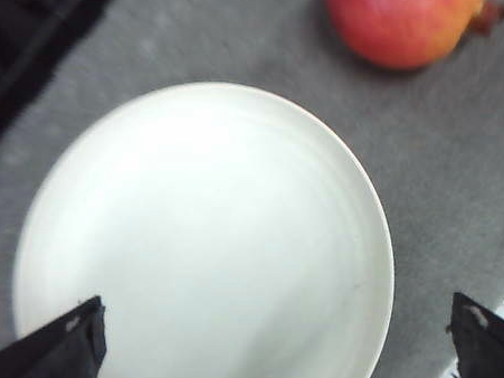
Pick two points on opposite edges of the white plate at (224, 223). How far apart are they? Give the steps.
Actual span ≈ 20.5 cm
Edge pixels: (16, 270), (392, 270)
Apparent span = 392 - 16 = 376 px
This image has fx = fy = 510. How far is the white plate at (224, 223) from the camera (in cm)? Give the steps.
Depth = focal length * actual span / apparent span = 510 * 20.5 / 376 = 27.8 cm
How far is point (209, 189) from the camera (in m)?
0.292
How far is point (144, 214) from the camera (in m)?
0.296
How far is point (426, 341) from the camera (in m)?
0.258
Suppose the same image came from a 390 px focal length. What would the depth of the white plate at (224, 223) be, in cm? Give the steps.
Depth = focal length * actual span / apparent span = 390 * 20.5 / 376 = 21.3 cm
